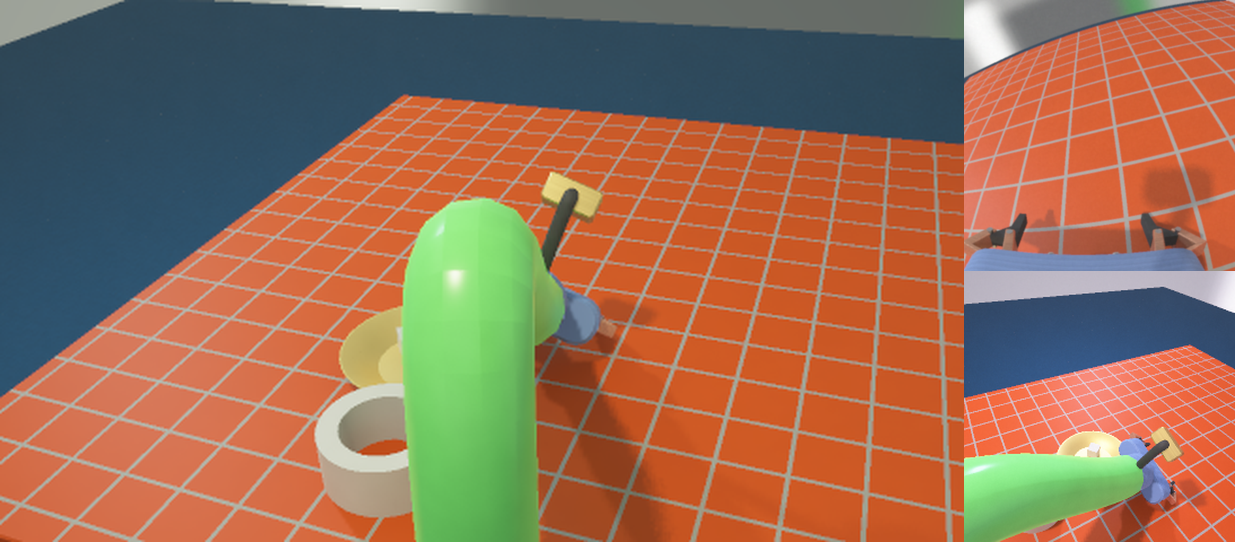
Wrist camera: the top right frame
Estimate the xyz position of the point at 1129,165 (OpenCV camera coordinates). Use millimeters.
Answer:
(31, 30, 213)

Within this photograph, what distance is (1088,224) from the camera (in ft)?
0.589

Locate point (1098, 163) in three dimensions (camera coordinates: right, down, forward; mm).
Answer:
(-1, 30, 226)

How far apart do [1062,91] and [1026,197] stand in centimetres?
19.9

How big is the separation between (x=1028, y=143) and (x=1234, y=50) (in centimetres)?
37.1

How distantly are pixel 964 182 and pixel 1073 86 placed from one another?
0.236 meters

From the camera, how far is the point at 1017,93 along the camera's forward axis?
1.358ft

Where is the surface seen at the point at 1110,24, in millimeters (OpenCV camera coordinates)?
(36, -319, 568)

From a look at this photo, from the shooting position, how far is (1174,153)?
0.678 ft

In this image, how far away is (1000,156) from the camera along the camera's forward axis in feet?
0.931

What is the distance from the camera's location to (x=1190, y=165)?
19.1cm

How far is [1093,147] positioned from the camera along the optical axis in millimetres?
245

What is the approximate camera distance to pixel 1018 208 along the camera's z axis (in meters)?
0.211

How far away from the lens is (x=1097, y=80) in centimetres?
35.2

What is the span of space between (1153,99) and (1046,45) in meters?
0.458

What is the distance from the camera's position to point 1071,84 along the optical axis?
367 millimetres
